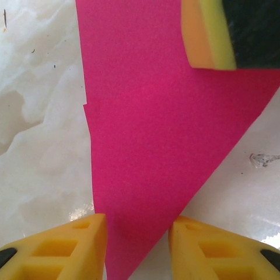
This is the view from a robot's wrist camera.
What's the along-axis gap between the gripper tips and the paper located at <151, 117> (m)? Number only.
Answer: 0.020
